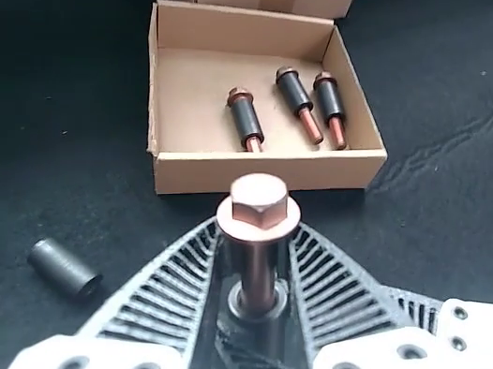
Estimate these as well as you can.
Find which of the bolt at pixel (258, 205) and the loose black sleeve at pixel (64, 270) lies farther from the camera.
the loose black sleeve
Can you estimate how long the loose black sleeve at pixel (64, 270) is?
about 3.8 centimetres
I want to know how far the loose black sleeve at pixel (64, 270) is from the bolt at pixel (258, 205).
about 16.0 centimetres
